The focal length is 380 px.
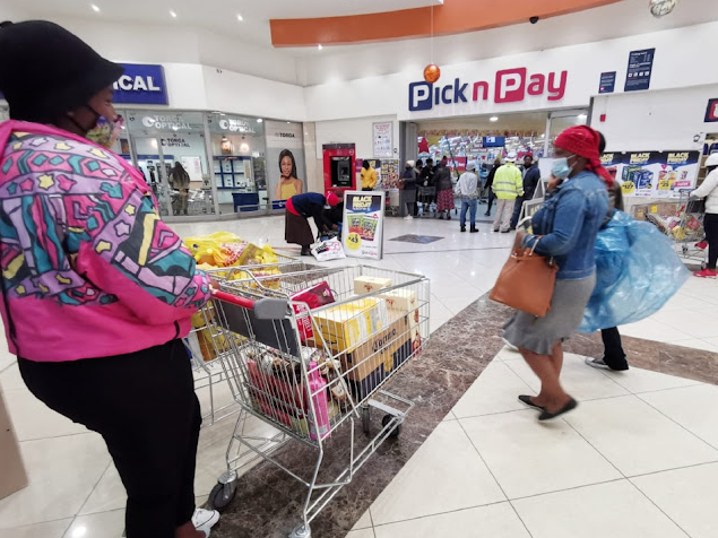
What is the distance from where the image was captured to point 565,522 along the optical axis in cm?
151

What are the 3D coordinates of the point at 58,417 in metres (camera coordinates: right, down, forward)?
(-1.81, 0.90, 2.41)

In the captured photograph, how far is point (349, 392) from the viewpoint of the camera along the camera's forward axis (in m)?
1.55

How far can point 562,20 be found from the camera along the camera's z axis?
326 inches

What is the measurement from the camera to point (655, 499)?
1596 millimetres

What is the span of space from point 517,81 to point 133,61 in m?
9.33

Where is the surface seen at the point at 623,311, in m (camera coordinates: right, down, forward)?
(1.74, 0.28, 2.40)

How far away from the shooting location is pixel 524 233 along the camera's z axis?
1974mm

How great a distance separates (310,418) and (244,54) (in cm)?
1205

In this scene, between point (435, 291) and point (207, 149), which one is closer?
point (435, 291)

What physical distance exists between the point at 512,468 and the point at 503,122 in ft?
40.4

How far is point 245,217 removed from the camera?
1190 centimetres

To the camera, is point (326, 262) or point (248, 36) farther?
point (248, 36)

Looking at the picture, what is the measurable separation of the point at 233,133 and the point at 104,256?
11.5 metres

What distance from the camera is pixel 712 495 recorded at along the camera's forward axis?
1589mm

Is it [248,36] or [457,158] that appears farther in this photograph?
[457,158]

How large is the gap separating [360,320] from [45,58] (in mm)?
1146

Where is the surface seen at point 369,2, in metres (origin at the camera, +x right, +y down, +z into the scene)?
(0.25, -5.73, 8.41)

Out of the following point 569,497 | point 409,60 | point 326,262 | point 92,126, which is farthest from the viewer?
point 409,60

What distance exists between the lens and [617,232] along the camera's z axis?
7.63 feet

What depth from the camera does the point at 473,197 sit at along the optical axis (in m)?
8.60

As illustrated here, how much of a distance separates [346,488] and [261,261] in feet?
4.33

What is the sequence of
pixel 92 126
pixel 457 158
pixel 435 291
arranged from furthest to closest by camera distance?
1. pixel 457 158
2. pixel 435 291
3. pixel 92 126
